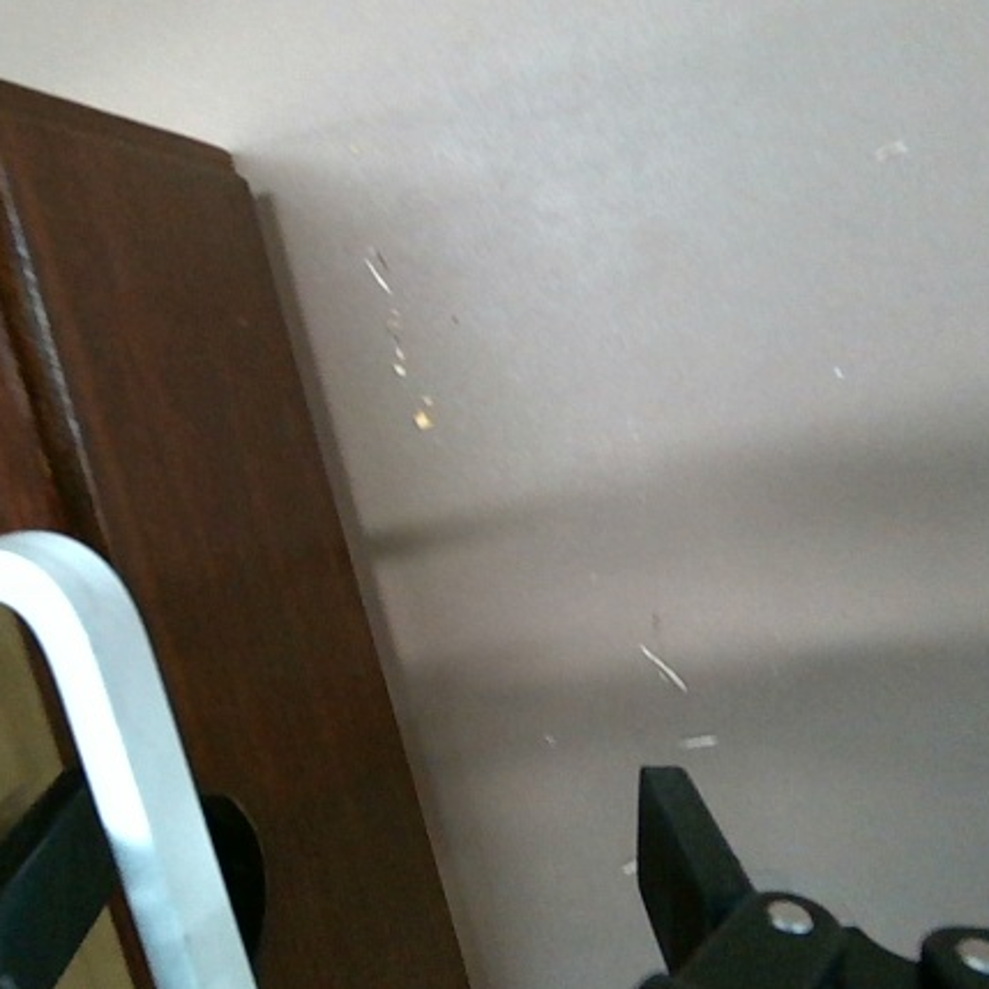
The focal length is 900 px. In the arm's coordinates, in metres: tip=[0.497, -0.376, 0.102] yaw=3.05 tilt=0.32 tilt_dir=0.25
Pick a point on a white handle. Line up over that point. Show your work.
White handle: pixel (114, 741)
Going straight down, the gripper lands at: (509, 586)
Offset right in the image ~ -0.022 m
Offset up in the image ~ 0.029 m, ignoring height (the point only appears below the landing spot because of the viewpoint)
Image right, in the arm's axes = (cos(yaw), sin(yaw)) = (cos(3.05), sin(3.05)) = (-0.996, 0.091)
Image up, in the arm's axes = (-sin(yaw), cos(yaw)) = (-0.091, -0.996)
Move = offset right * image right + offset up * image up = -0.022 * (-0.996, 0.091) + 0.029 * (-0.091, -0.996) = (0.019, -0.031) m
New position = tip + move = (0.497, -0.376) + (0.019, -0.031) = (0.516, -0.407) m
Distance to move = sqrt(0.019**2 + (-0.031)**2) = 0.036 m
Lined up already (within 0.02 m)? 0.036 >= 0.02, so no
